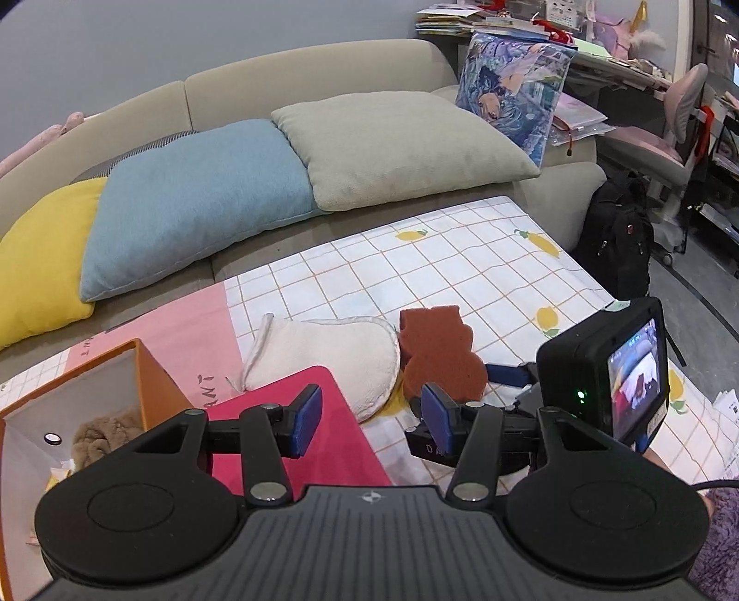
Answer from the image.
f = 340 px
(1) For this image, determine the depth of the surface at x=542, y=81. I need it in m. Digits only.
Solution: 0.575
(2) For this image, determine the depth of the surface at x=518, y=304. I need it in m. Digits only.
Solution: 0.394
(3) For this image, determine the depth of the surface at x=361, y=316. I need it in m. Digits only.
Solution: 0.376
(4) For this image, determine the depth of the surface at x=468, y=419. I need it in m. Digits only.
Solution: 0.102
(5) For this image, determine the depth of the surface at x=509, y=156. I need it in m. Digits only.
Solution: 0.568
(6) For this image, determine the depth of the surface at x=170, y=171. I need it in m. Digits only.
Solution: 0.502
